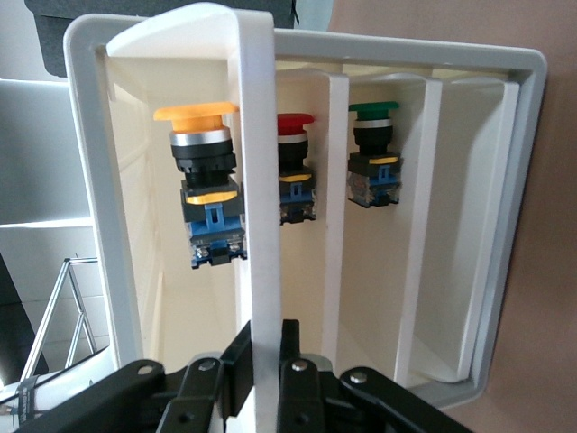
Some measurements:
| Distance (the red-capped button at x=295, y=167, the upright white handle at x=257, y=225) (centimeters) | 13 |
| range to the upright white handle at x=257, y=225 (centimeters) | 12 |
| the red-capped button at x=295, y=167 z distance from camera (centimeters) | 25 |
